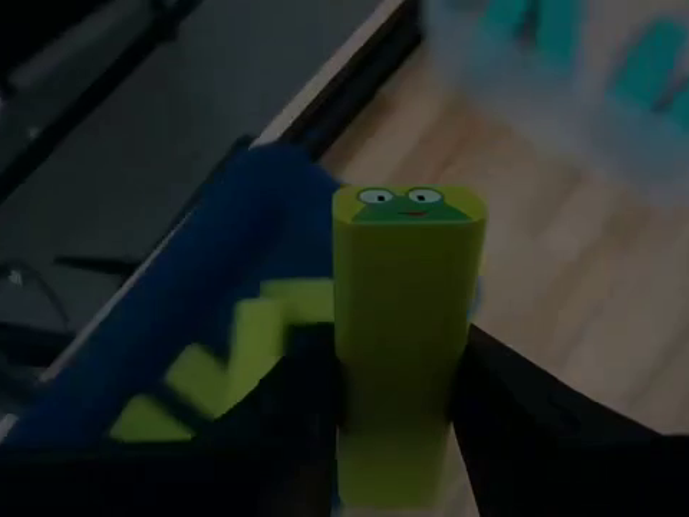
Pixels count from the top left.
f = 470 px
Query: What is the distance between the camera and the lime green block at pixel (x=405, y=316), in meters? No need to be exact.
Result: ~0.08 m
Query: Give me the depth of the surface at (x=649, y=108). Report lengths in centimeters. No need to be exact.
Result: ~27 cm
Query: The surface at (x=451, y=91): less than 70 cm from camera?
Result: Yes
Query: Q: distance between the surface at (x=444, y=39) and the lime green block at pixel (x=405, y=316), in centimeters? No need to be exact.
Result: ~22 cm
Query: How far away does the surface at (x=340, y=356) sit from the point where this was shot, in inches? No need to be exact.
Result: ~3 in
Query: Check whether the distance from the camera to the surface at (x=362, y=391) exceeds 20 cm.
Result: No
